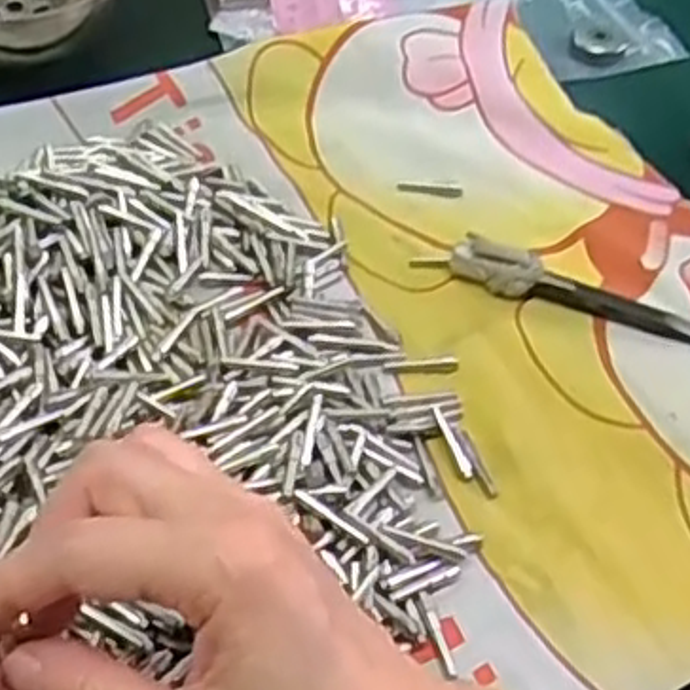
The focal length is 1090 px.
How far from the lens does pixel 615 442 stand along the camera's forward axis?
1.315 ft

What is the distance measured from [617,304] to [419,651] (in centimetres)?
17.9

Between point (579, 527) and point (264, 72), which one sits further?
point (264, 72)

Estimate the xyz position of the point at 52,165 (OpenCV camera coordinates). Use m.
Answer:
(-0.123, -0.075, 0.456)

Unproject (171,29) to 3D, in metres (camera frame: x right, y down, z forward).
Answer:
(-0.091, -0.164, 0.574)

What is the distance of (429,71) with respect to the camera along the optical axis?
1.758 feet

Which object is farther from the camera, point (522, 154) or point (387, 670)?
point (522, 154)

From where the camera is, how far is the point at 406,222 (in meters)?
0.48

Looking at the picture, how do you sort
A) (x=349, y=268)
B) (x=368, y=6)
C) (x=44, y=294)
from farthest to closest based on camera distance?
(x=368, y=6) → (x=349, y=268) → (x=44, y=294)

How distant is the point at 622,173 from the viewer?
51.1 centimetres

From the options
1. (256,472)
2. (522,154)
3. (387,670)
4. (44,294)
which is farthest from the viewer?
(522,154)

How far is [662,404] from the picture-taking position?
0.41 m

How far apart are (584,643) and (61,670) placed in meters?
0.17

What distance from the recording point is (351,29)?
53.8 cm

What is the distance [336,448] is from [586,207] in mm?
181

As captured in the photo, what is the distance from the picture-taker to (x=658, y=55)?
58.8cm

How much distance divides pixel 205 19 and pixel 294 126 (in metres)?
0.10

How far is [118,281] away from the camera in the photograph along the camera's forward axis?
16.98 inches

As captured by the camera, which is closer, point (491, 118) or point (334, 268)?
point (334, 268)

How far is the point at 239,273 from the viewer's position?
0.44 m

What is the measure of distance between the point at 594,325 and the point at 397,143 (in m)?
0.13

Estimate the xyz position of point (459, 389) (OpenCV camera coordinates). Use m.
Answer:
(0.043, 0.017, 0.416)

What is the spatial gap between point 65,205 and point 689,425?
0.26 meters
